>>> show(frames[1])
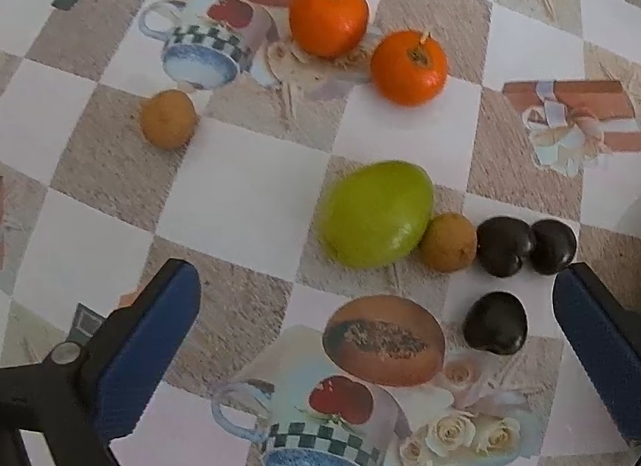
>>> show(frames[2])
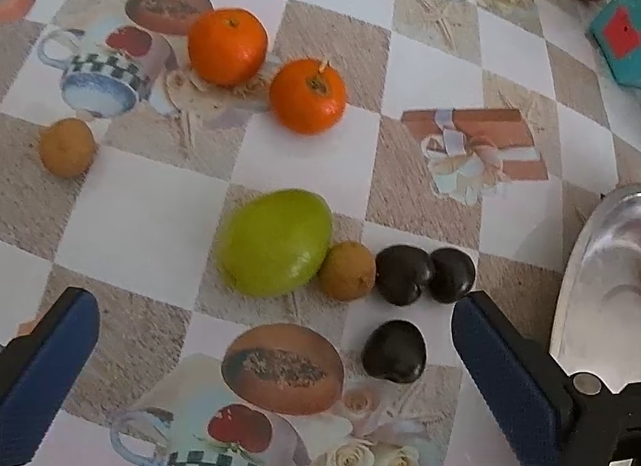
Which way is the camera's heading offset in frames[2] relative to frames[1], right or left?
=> right
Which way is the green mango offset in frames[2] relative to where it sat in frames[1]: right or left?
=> left
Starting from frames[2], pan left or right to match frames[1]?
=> left
